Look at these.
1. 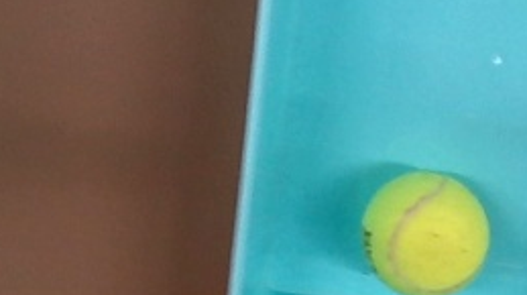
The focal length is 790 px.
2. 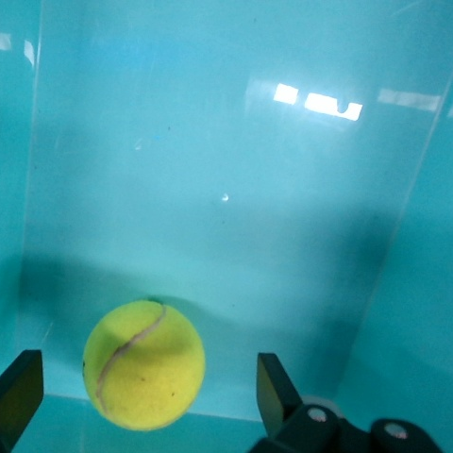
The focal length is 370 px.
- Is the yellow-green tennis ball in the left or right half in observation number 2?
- left
